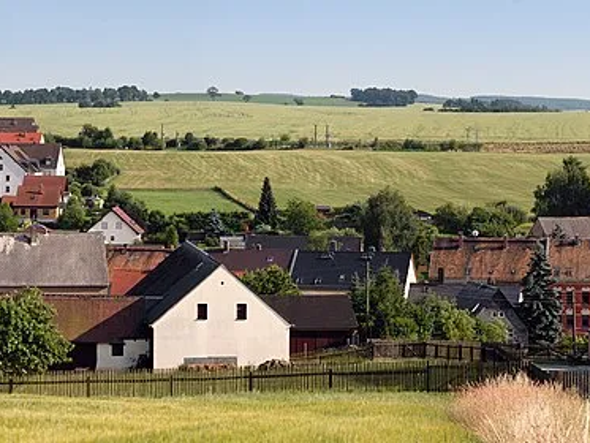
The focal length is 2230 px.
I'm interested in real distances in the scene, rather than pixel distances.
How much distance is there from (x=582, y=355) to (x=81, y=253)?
2810 centimetres

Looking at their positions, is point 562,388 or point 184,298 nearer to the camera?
point 562,388

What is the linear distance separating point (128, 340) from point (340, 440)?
2779 cm

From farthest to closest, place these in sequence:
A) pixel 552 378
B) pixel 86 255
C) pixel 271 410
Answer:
pixel 86 255 > pixel 552 378 > pixel 271 410

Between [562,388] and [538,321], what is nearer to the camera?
[562,388]

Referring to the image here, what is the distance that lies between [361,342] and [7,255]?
17938mm

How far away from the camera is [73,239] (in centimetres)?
6735

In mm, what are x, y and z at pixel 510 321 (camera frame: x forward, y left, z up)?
(70866, -6541, -3114)

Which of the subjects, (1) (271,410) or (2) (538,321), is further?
(2) (538,321)

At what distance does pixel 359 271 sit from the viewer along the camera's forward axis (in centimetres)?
7642

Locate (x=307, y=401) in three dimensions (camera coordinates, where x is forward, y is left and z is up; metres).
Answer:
(29.17, -0.14, -2.32)

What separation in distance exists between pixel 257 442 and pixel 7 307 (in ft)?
62.0

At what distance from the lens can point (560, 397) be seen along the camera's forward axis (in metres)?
22.0

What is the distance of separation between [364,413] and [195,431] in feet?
17.5

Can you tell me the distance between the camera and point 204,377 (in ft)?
117

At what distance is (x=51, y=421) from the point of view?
21507mm

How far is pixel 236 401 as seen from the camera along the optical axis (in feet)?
95.8

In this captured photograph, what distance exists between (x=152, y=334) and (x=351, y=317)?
255 inches

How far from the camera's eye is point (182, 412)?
2458 cm

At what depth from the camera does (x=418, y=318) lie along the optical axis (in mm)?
56571

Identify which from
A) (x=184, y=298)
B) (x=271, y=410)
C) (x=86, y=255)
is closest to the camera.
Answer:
(x=271, y=410)

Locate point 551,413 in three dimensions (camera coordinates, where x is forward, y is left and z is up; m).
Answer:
(15.87, -1.74, -1.33)

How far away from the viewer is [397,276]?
7482cm
